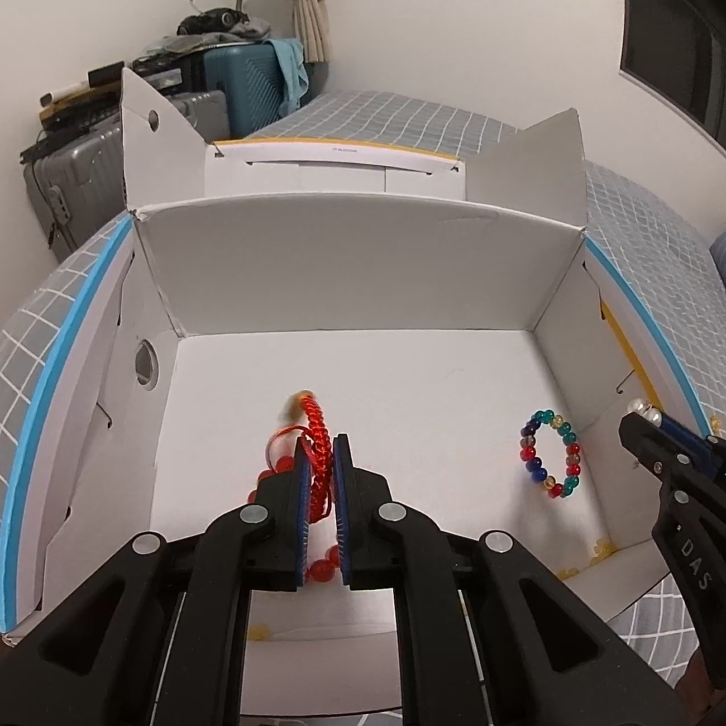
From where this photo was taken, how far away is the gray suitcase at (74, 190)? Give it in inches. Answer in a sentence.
The photo places the gray suitcase at (74, 190) at a depth of 16.2 inches.
